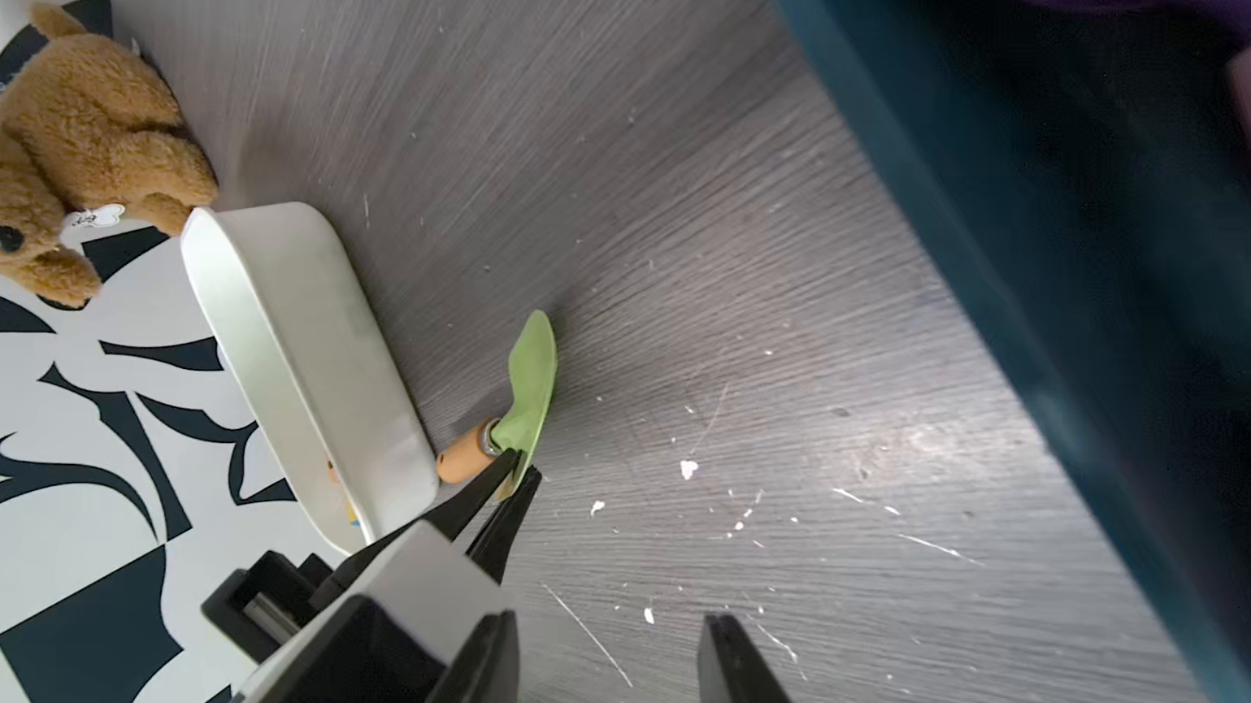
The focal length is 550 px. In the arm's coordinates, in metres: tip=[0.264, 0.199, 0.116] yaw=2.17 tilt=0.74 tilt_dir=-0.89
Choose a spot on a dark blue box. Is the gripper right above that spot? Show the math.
Dark blue box: at (922, 132)
Spot straight below the gripper: (860, 374)
Error right in the image ≈ 0.016 m
Error up in the image ≈ 0.074 m
Image right, in the arm's axes = (cos(yaw), sin(yaw)) = (cos(2.17), sin(2.17)) = (-0.564, 0.826)
Image up, in the arm's axes = (-sin(yaw), cos(yaw)) = (-0.826, -0.564)
Move = error right * image right + error up * image up = 0.016 * (-0.564, 0.826) + 0.074 * (-0.826, -0.564) = (-0.070, -0.029) m
Goal = tip + move = (0.264, 0.199) + (-0.070, -0.029) = (0.194, 0.170) m
Length of the move = sqrt((-0.070)^2 + (-0.029)^2) = 0.076 m
Lined up (within 0.02 m)? 0.076 >= 0.02, so no
